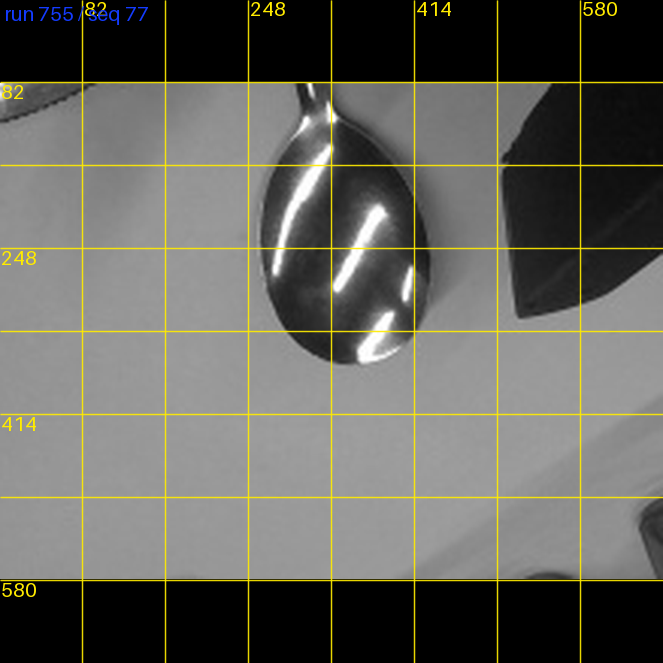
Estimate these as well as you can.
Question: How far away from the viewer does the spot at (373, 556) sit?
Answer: 8.6 inches

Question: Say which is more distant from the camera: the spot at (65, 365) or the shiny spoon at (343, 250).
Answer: the spot at (65, 365)

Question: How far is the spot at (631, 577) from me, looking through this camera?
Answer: 8.4 inches

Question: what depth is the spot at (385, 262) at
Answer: 5.4 inches

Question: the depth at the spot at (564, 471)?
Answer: 7.4 inches

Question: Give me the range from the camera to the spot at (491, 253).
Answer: 5.8 inches

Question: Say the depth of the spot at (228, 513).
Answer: 8.2 inches

